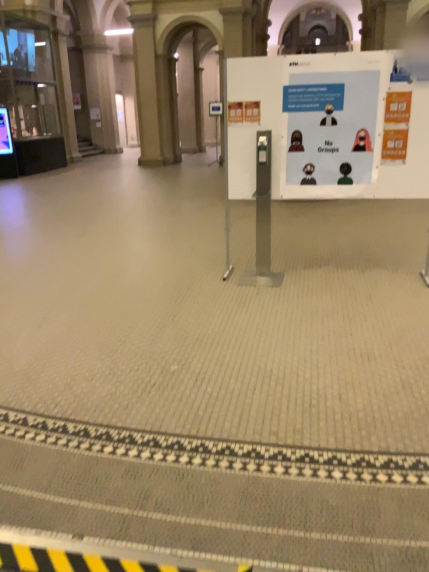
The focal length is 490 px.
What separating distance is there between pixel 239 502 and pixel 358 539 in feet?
1.57

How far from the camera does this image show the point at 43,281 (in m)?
4.65

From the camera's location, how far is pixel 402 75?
13.3 feet

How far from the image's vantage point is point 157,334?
362 cm

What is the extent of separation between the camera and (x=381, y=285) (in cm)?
451

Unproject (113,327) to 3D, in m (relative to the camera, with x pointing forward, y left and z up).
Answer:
(3.74, 0.76, -0.31)

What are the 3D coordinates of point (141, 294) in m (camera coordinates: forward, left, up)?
(4.32, 0.64, -0.08)

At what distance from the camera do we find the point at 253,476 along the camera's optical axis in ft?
7.19

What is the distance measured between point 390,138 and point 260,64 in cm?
128

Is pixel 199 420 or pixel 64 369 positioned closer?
pixel 199 420

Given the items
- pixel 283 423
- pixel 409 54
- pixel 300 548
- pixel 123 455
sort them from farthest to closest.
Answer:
pixel 409 54 > pixel 283 423 > pixel 123 455 > pixel 300 548

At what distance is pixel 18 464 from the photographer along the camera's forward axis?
2306mm

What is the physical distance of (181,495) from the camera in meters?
2.10

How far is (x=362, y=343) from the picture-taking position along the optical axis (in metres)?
3.40

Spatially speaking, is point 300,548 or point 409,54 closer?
point 300,548

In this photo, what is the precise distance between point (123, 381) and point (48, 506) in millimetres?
1022

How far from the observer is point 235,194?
4520mm

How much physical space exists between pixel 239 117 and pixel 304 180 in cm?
80

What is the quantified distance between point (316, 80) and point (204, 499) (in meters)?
3.48

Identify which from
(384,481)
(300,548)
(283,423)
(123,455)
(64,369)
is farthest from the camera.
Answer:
(64,369)

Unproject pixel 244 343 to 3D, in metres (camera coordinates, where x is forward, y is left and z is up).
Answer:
(3.44, -0.21, -0.40)

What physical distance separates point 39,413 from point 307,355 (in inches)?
66.2
